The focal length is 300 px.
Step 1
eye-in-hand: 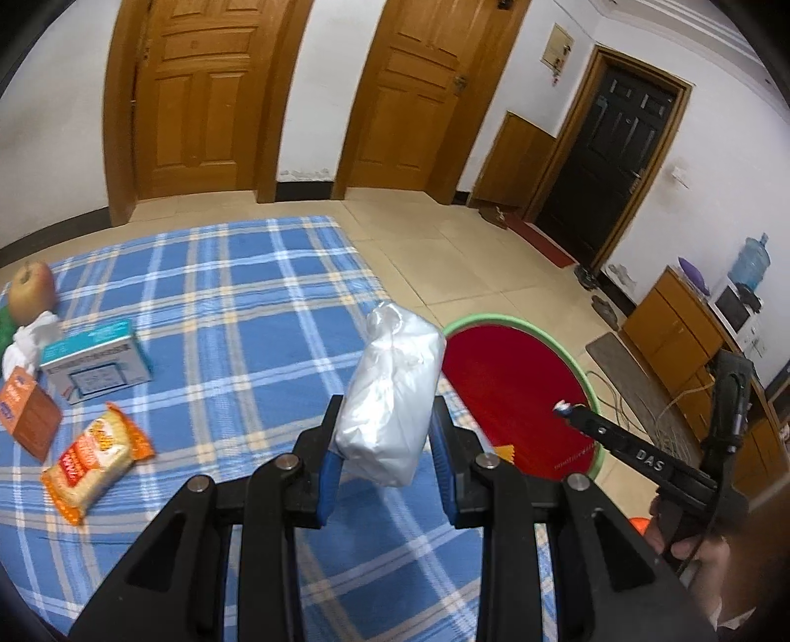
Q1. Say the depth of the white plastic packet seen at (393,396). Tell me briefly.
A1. 102 millimeters from the camera.

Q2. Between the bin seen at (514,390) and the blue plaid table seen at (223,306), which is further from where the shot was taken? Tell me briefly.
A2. The bin, it's more distant.

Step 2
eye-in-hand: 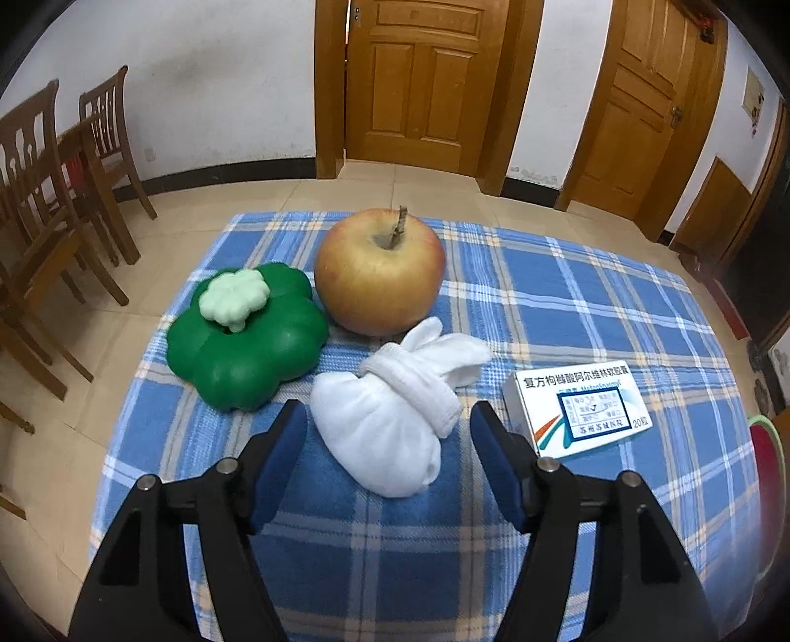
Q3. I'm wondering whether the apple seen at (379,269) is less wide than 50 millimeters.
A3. No

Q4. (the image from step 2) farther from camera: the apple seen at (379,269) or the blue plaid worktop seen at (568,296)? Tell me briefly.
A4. The blue plaid worktop lies farther out.

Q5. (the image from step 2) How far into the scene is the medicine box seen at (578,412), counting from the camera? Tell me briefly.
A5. It's about 127 millimeters away.

